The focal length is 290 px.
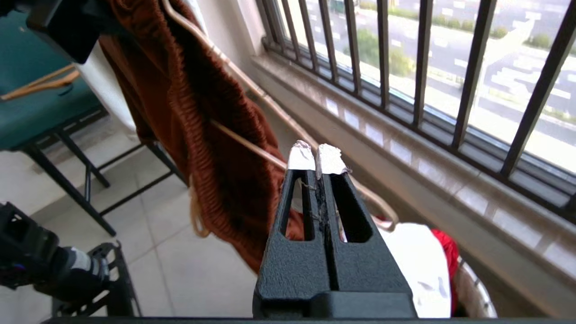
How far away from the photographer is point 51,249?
19.36 inches

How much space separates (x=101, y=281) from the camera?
0.563 metres

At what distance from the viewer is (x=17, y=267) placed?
445mm

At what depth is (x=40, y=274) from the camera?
475 millimetres

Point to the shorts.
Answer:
(216, 135)
